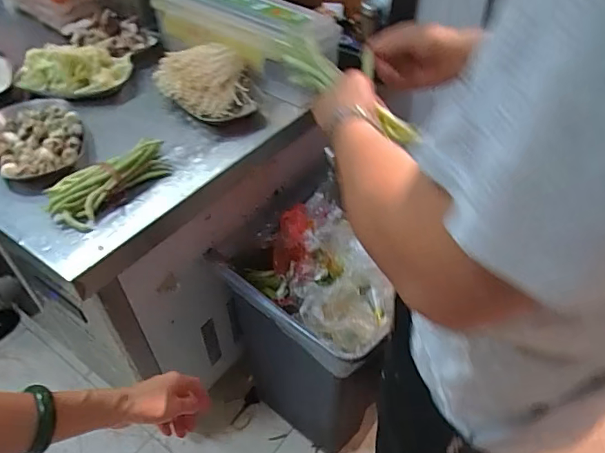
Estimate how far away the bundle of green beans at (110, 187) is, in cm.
85.7
